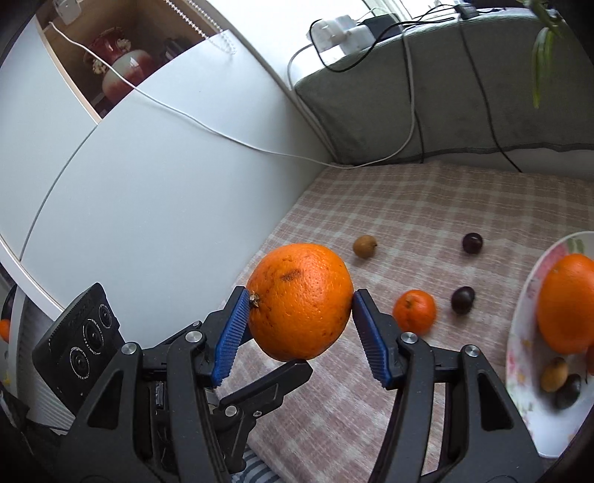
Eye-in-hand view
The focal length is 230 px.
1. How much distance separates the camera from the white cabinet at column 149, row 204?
32.7 cm
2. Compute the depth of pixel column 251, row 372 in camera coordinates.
25.9 cm
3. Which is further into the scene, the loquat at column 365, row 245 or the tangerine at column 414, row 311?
the loquat
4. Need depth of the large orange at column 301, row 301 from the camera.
10.3 cm
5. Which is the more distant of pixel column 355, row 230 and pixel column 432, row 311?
pixel column 355, row 230
